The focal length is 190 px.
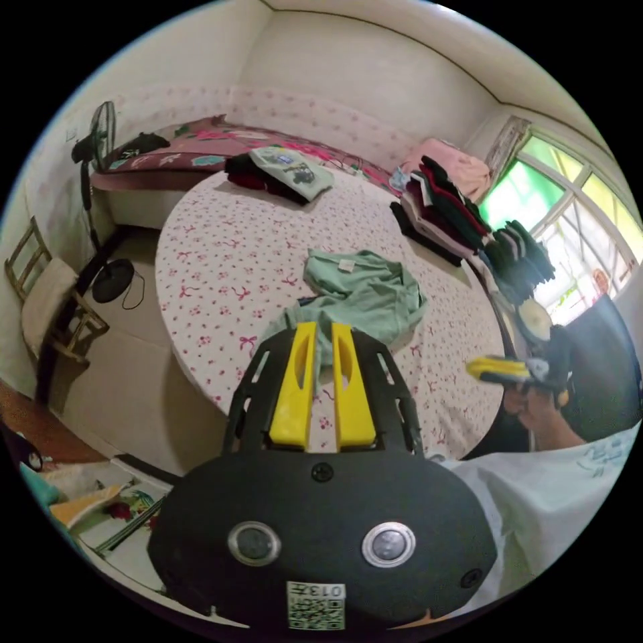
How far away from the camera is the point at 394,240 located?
1.991 ft

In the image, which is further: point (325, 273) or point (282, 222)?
point (282, 222)

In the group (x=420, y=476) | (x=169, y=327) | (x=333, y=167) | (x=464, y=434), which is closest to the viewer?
(x=420, y=476)

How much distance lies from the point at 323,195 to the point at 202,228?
0.466 metres

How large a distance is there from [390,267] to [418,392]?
0.285m

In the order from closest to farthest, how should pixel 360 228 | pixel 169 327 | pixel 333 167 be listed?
pixel 169 327
pixel 360 228
pixel 333 167

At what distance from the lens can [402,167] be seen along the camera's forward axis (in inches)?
74.92

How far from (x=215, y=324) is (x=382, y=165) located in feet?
9.791

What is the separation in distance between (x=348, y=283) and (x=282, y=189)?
372 millimetres

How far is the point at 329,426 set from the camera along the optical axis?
247 millimetres

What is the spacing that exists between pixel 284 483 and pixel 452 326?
0.592 m

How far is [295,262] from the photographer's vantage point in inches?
14.86

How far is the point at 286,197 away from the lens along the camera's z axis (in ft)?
1.601

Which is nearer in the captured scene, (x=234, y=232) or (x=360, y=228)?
(x=234, y=232)

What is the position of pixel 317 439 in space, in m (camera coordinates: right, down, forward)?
(-0.010, 0.156, 0.233)

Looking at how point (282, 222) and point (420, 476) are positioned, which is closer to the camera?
point (420, 476)

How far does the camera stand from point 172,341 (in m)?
0.223

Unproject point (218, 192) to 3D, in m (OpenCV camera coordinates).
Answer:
(-0.310, -0.391, 0.420)

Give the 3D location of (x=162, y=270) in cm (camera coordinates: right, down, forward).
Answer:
(-29.6, -10.0, 26.0)

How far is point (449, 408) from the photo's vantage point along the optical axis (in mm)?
338

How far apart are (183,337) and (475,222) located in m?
0.956

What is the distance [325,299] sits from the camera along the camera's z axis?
332 mm

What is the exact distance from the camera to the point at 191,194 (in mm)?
383
